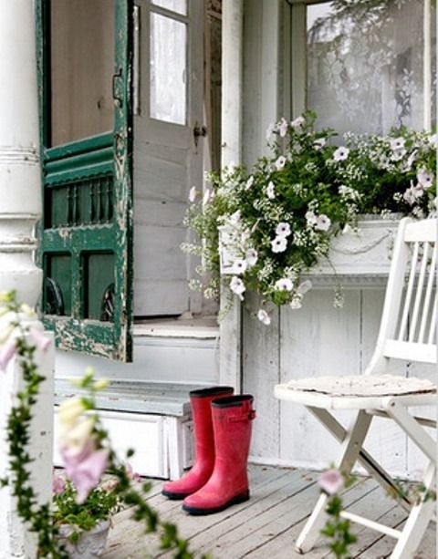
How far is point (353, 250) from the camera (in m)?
3.266
